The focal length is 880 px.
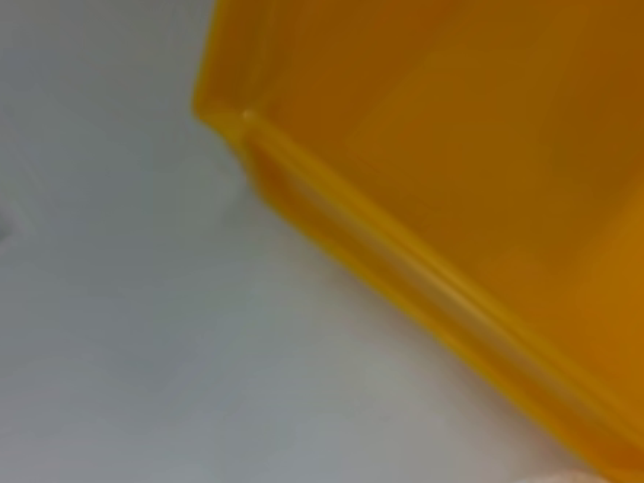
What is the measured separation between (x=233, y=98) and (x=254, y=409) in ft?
0.28

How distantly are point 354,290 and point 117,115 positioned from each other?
0.09 metres

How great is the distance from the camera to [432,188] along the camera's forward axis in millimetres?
250

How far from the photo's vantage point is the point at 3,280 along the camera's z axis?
0.25 metres

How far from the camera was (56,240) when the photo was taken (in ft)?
0.82

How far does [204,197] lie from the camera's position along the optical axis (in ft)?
0.83

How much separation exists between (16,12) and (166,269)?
9.6 cm

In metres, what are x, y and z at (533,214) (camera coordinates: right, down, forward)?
(0.060, -0.008, 0.247)

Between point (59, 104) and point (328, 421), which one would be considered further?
point (59, 104)

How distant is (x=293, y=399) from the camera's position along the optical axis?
0.24 m

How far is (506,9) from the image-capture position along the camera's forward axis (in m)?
0.26

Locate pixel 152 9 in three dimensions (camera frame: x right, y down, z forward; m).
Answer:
(-0.052, -0.071, 0.271)

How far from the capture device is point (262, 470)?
0.758 ft

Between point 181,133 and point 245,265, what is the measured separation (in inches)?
1.77

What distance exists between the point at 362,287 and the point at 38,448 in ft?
0.31

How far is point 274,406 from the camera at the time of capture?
235 mm

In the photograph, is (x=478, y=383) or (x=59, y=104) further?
(x=59, y=104)

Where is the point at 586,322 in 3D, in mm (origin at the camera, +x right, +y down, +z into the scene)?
(72, 22, 239)

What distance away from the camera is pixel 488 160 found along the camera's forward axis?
9.91 inches

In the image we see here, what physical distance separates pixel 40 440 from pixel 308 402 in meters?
0.07

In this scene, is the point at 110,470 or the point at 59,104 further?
the point at 59,104
